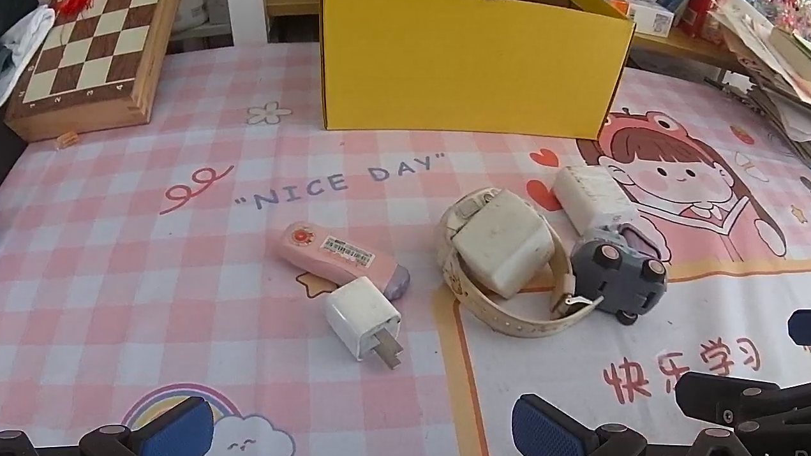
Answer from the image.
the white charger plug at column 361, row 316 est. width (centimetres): 3.0
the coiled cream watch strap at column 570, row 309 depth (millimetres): 248
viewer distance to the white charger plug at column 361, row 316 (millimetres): 227
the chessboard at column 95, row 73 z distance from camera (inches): 13.3
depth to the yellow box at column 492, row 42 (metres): 0.302
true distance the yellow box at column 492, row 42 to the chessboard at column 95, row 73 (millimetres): 329
